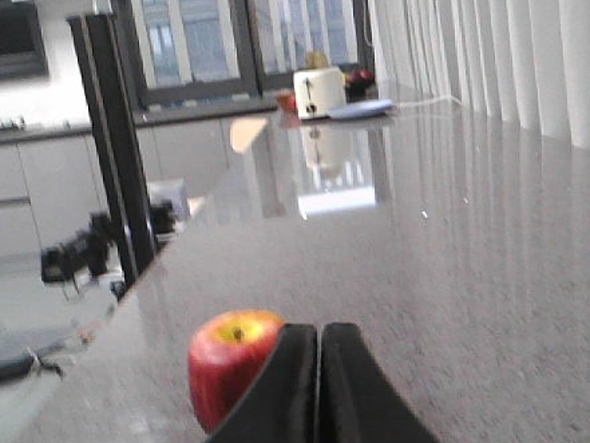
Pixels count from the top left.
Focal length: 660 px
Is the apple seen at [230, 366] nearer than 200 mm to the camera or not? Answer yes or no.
No

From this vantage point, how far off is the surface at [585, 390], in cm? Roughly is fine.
39 cm from the camera.

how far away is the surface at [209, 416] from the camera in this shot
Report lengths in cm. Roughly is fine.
Roughly 37 cm.

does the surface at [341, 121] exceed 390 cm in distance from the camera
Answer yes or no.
No

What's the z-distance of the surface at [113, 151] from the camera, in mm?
The surface at [113, 151] sits about 2123 mm away.

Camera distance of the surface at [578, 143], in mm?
I'd estimate 1154 mm.

